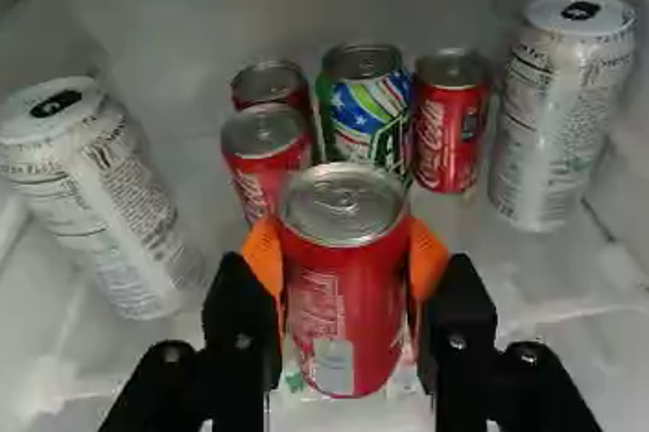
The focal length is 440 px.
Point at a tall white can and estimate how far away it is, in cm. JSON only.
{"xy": [107, 200], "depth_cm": 23.2}
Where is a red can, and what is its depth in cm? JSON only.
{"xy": [343, 344], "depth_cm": 19.3}
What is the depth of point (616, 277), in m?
0.29
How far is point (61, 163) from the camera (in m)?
0.21
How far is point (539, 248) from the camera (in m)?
0.32
